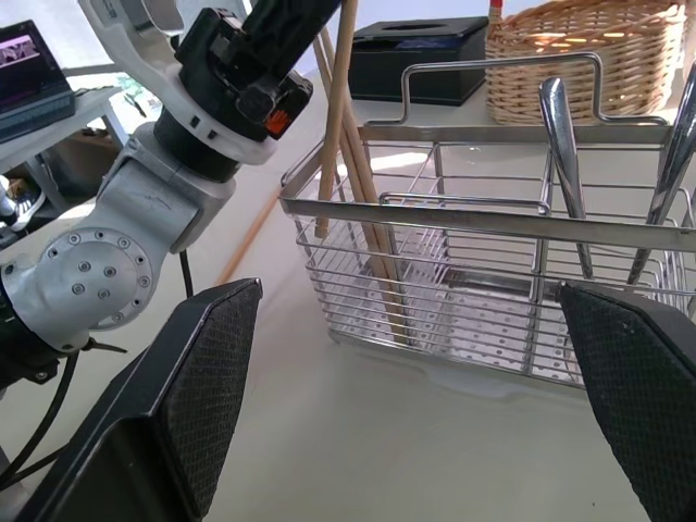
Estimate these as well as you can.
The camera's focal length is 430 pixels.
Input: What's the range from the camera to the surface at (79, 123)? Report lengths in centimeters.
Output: Roughly 105.4cm from the viewpoint.
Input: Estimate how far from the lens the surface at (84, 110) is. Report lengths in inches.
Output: I'd say 41.4in.
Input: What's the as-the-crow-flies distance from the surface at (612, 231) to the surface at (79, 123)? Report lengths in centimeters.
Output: The distance is about 121.1cm.
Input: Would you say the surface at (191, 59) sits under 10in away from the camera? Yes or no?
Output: yes
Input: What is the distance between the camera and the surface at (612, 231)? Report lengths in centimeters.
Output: I'd estimate 16.8cm.
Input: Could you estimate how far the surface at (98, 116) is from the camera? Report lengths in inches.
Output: The surface at (98, 116) sits about 43.3in away.
